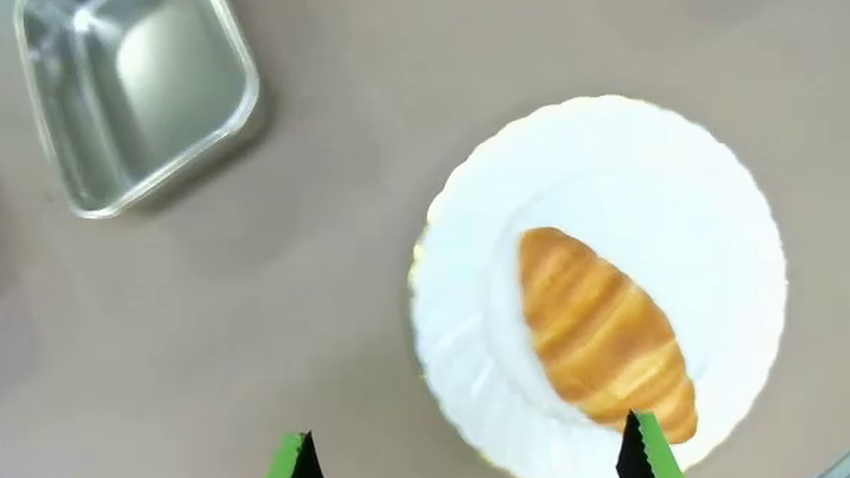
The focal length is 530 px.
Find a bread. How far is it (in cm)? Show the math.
Pixel: (604, 332)
Opposite edges: (540, 363), (663, 312)
Size in pixels = √((663 - 540)² + (363 - 312)²) = 133 px
Physical size ≈ 7.0 cm
Depth = focal length × physical size / size in pixels = 530 × 7.0 / 133 = 27.9 cm
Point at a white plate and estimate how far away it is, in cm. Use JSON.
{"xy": [724, 226], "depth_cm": 27.9}
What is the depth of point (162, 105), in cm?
28.9
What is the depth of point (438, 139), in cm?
29.0
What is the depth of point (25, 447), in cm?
31.4
